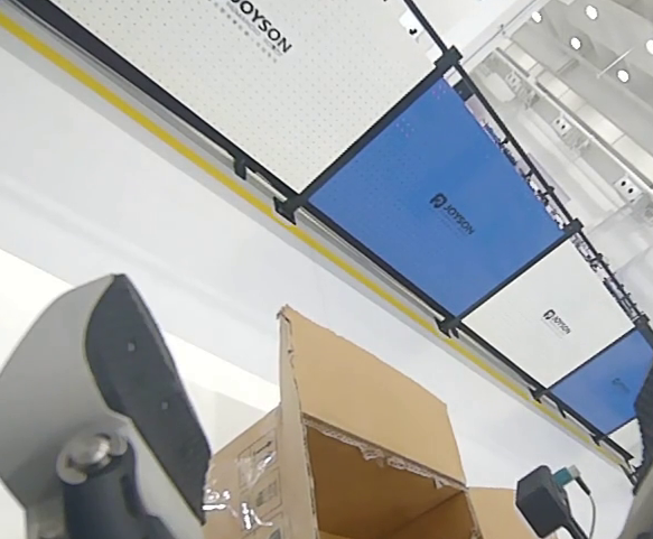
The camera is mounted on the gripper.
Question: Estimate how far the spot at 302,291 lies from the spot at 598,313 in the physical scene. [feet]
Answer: 8.1 ft.

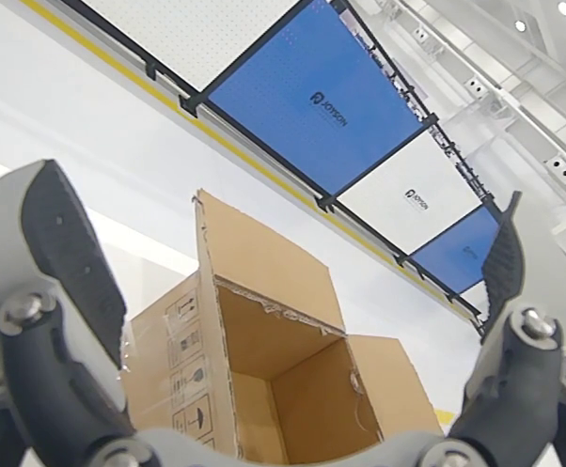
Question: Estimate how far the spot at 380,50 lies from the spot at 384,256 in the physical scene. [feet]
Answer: 6.7 ft.

